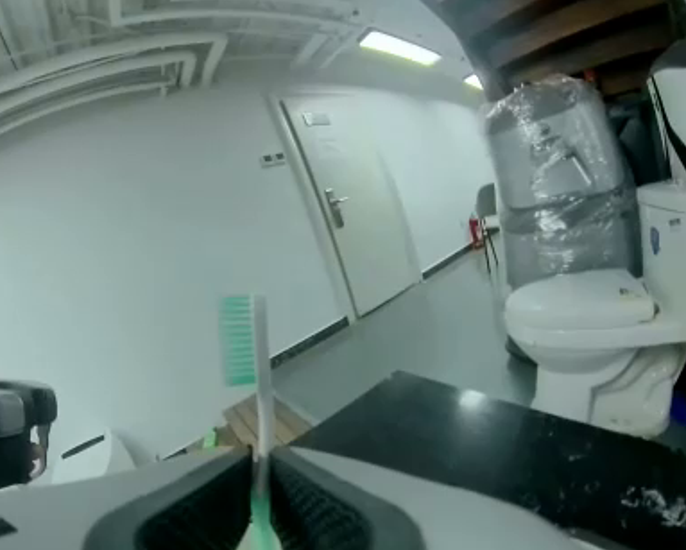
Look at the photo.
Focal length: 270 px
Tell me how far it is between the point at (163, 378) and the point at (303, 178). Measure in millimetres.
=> ~1884 mm
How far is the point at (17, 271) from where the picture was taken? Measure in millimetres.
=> ~897 mm
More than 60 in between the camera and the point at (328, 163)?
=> yep
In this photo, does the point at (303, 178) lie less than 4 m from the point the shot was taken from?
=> yep
